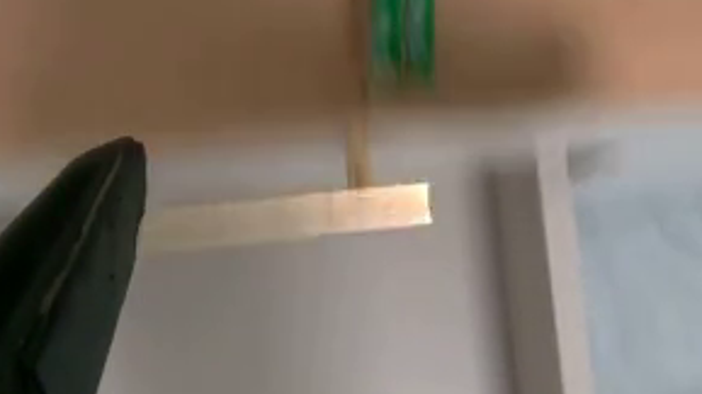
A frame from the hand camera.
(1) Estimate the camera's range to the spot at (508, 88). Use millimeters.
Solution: 215
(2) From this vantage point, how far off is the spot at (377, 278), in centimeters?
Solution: 62.0
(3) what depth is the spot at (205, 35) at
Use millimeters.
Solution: 214
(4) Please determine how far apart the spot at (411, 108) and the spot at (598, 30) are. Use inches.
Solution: 2.2
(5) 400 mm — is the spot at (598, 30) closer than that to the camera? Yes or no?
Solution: yes
